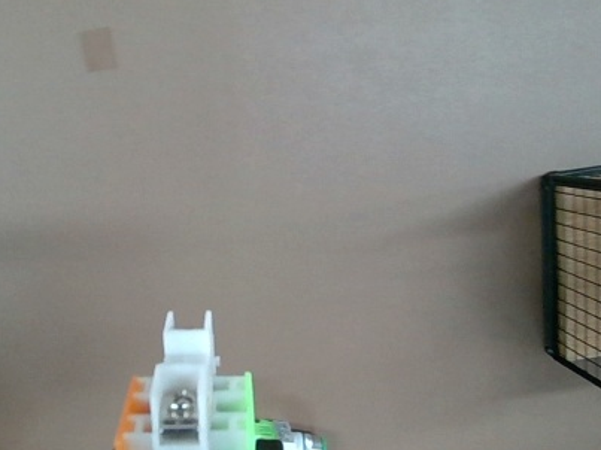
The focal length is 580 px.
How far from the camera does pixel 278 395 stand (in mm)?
484

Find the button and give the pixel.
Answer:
(187, 414)

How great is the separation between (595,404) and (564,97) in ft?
0.888

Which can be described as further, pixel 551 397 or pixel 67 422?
pixel 551 397

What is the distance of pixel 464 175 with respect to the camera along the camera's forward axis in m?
0.479

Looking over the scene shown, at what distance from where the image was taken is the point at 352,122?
1.499ft

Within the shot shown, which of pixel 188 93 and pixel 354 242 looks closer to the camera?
pixel 188 93

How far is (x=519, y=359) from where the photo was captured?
514 millimetres

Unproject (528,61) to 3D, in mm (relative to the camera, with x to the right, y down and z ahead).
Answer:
(174, -125, 473)

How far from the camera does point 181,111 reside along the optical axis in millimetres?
433

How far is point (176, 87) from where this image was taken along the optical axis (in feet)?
1.409

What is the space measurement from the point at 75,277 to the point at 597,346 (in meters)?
0.418

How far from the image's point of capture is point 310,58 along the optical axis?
44.4 cm

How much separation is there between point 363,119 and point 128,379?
0.921 feet

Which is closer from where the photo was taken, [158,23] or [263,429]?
[158,23]

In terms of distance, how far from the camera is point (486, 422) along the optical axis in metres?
0.520

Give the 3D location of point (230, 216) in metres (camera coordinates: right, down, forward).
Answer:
(-0.056, -0.006, 0.452)

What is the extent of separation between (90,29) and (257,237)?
19.9 cm
